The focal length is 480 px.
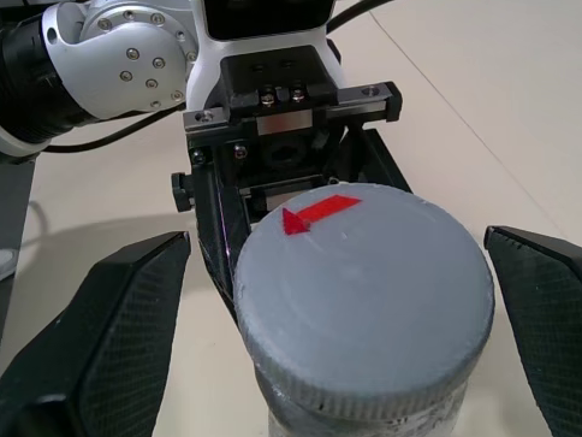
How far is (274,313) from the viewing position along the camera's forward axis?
0.269 feet

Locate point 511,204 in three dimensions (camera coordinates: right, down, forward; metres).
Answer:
(0.192, -0.013, 0.406)

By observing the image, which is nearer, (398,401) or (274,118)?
(398,401)

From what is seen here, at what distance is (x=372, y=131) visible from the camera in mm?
173

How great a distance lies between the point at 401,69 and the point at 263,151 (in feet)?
1.454

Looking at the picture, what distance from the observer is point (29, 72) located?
232 millimetres

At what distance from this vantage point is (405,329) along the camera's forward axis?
80 millimetres

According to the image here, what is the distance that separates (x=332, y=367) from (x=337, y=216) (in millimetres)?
32

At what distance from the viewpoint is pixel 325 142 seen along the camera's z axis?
0.571 ft

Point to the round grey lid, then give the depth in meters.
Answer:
(363,289), 0.084 meters

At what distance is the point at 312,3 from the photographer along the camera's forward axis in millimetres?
153

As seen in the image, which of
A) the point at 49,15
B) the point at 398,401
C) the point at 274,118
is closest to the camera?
the point at 398,401

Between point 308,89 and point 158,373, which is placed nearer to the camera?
point 158,373

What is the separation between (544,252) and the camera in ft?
0.264

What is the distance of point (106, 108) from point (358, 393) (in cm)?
22.4

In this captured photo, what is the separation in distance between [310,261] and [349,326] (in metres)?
0.015

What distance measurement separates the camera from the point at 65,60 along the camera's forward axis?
0.226 m

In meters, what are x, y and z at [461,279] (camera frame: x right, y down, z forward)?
(0.032, 0.011, 0.088)
